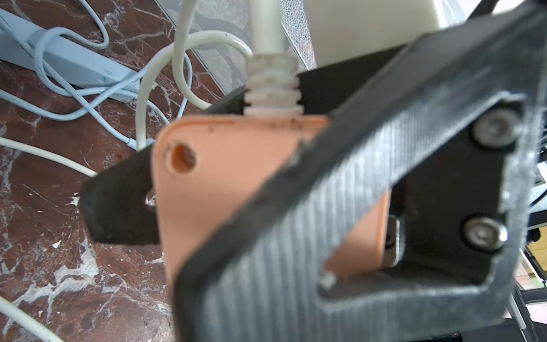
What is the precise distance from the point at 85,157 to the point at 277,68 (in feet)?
1.116

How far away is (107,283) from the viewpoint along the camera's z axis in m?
0.274

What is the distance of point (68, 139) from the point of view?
0.997 feet

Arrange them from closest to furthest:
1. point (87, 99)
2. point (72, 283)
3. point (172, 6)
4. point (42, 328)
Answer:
point (42, 328) < point (72, 283) < point (87, 99) < point (172, 6)

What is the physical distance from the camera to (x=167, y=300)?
1.038 ft

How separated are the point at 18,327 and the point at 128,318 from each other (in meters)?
0.093

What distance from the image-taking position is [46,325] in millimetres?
223

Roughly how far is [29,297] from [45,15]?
33.9 cm

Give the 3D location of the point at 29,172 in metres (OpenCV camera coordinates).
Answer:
(-0.260, 0.002, 0.262)

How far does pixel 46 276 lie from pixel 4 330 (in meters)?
0.046

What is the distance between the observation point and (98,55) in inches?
13.10

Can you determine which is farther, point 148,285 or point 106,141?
point 106,141

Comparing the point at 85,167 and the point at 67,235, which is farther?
the point at 85,167

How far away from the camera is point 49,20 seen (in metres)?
0.347

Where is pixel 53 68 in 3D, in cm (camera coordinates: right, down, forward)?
(-26.3, -11.4, 30.2)

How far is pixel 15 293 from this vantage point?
217 millimetres

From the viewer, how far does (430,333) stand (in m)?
0.058

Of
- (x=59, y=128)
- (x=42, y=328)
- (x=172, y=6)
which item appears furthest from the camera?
(x=172, y=6)

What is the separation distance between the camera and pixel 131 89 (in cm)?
36.4

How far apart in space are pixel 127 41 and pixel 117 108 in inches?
5.58

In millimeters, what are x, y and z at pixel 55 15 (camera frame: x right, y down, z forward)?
(-304, -201, 357)

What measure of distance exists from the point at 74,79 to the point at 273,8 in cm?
36.2

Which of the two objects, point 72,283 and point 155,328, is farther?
point 155,328
